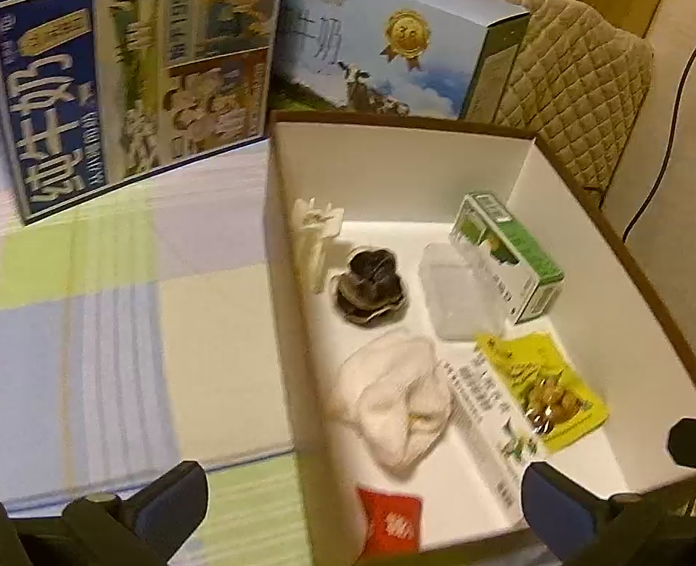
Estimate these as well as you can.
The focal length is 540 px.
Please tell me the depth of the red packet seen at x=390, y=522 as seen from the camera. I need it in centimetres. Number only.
29.1
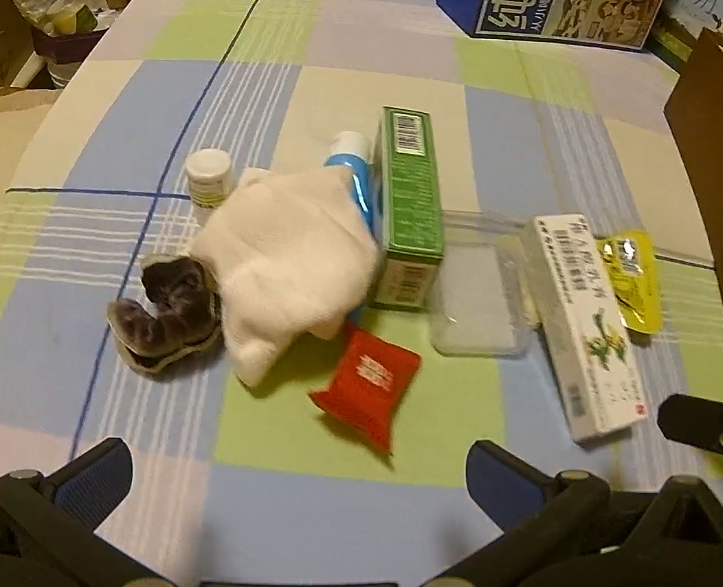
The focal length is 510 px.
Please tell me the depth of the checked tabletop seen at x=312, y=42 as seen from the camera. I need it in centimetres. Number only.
44.8
